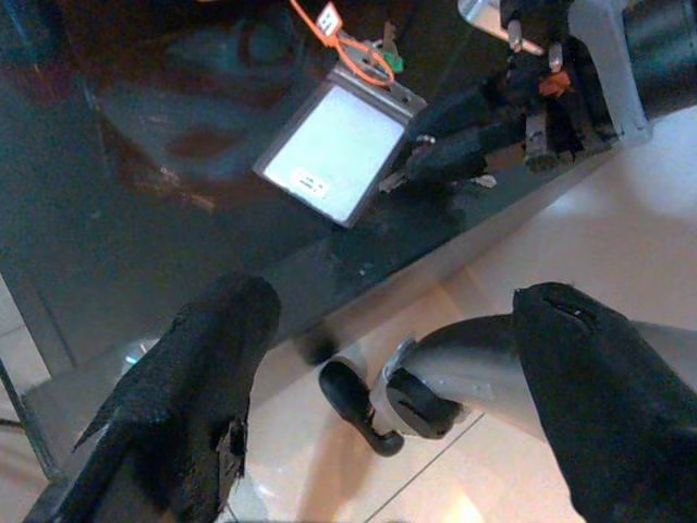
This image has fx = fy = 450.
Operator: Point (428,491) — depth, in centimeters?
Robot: 77.9 centimeters
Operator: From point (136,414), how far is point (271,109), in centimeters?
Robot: 24.6 centimeters
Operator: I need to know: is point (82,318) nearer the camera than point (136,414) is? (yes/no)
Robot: No
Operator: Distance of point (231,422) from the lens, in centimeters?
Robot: 7.5 centimeters
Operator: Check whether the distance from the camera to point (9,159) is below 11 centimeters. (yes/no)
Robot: No
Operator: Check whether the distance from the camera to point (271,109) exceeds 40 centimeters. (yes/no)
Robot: No
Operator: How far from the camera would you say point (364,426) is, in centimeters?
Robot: 74.8 centimeters
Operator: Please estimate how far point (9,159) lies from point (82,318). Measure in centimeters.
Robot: 9.7 centimeters
